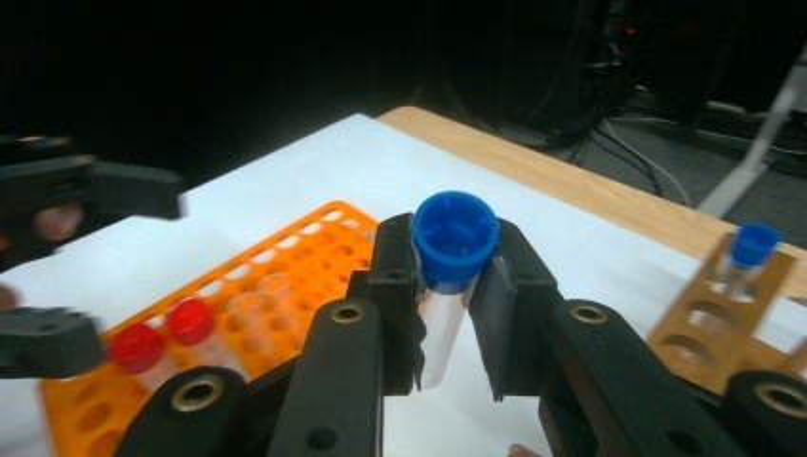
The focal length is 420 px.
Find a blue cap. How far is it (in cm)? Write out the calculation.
Position in the image: (758, 238)
Edge pixels: (741, 265), (764, 226)
Size in the image = √((764 − 741)² + (265 − 226)²) = 45 px
Actual size ≈ 2.1 cm
Distance from the camera = focal length × actual size / size in the image = 420 × 2.1 / 45 = 19.6 cm
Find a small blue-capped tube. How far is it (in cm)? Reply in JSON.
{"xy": [741, 265], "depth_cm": 19.9}
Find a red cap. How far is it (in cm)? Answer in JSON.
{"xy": [191, 322], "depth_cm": 18.5}
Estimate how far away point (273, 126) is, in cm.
120.0
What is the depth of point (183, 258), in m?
0.40
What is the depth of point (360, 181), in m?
0.48
